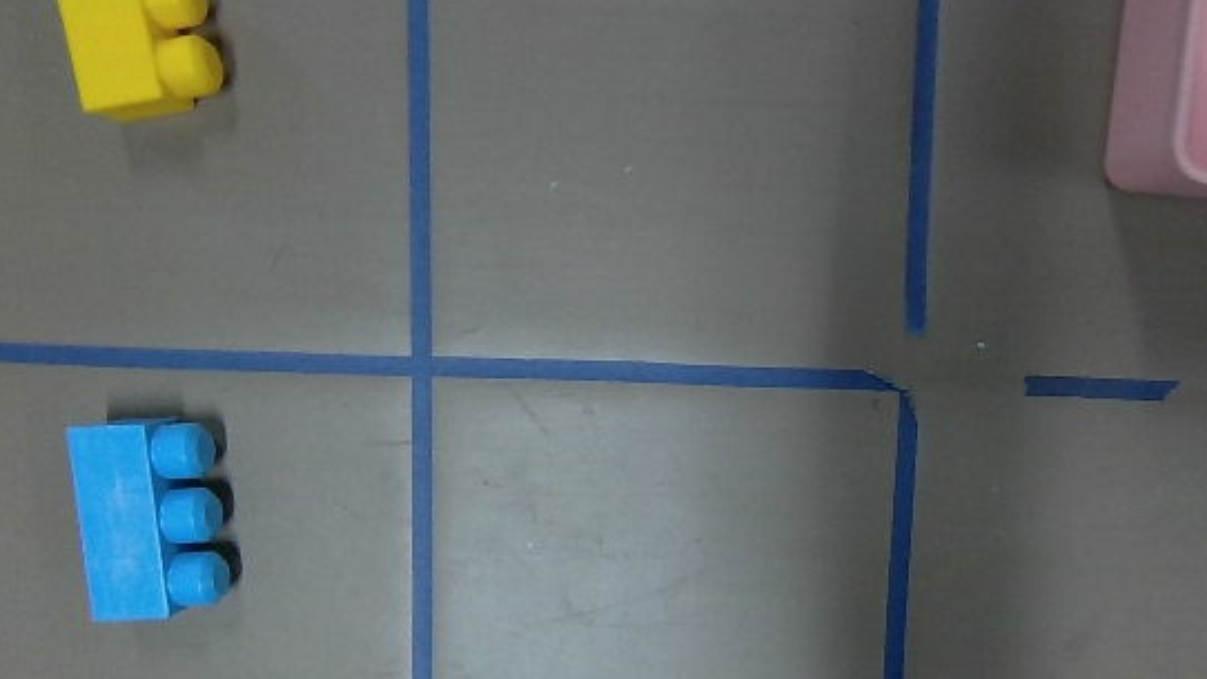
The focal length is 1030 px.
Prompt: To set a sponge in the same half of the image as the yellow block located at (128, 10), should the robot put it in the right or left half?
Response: left

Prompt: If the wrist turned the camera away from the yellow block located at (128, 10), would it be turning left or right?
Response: right

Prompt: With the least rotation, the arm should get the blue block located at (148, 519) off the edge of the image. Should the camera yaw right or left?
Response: right

